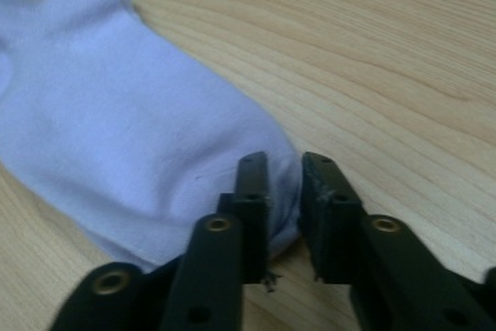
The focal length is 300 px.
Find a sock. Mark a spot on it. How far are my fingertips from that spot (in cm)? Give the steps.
Where the fingertips would meet: pixel (278, 182), depth ≈ 11.2 cm
Sock: pixel (117, 127), depth ≈ 11.1 cm
Ahead = object depth - fingertip depth = 11.1 - 11.2 = -0.1 cm
Right of the fingertips ≈ -6.0 cm
Down from the fingertips ≈ -2.1 cm
Straight-line distance = √(ahead² + right² + down²) = √((-0.1)² + (-6.0)² + (-2.1)²) = 6.4 cm
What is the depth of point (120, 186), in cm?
10.0
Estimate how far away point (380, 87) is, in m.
0.133
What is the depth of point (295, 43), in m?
0.147
